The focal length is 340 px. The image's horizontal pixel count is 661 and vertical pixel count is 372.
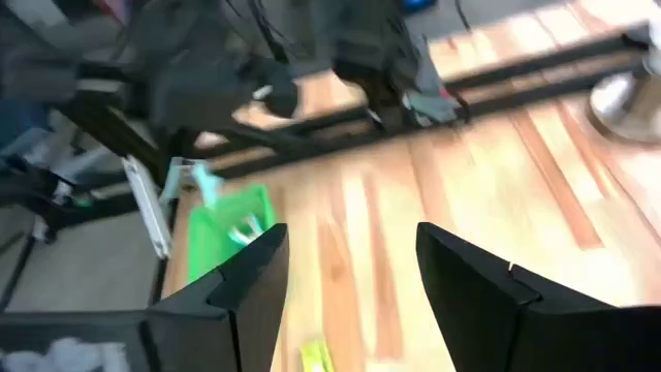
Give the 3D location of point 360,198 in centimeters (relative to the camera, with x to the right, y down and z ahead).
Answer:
(4.3, 2.0, 45.4)

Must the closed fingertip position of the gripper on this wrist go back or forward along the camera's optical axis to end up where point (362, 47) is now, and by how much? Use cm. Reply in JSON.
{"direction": "forward", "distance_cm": 24.0}

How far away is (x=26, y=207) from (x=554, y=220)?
2.492ft

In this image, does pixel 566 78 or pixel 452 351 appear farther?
pixel 566 78

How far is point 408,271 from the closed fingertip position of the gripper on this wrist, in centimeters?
30.0

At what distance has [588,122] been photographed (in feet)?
1.361

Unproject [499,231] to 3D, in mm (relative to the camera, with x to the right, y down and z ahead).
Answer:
(194, 54, 379)

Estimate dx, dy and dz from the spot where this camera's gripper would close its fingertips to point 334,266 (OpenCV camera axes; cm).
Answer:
(-0.4, 8.3, 30.7)

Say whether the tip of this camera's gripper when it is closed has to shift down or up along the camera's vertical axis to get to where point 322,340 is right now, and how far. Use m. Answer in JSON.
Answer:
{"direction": "down", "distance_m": 0.153}

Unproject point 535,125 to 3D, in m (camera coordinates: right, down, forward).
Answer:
(0.269, -0.076, 0.434)

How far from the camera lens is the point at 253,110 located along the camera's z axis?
59.9cm

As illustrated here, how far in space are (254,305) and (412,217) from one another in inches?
14.62

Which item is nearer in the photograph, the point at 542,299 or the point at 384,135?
the point at 542,299

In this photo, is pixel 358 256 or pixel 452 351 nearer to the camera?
pixel 452 351

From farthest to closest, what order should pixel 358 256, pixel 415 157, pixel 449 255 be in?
pixel 415 157, pixel 358 256, pixel 449 255

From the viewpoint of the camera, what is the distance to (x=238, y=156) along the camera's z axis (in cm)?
54.5

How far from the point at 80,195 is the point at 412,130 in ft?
1.950

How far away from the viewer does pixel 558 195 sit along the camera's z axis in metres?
0.381

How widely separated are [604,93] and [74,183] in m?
0.832

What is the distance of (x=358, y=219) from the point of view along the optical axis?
439 millimetres

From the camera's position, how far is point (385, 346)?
0.354m

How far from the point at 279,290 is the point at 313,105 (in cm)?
49.7

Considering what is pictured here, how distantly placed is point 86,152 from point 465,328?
8.039 feet

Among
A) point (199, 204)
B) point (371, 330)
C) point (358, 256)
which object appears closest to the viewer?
point (371, 330)

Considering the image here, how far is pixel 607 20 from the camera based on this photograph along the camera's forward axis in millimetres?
474

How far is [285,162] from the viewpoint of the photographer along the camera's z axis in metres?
0.521

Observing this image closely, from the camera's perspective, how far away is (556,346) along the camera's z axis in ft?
0.168
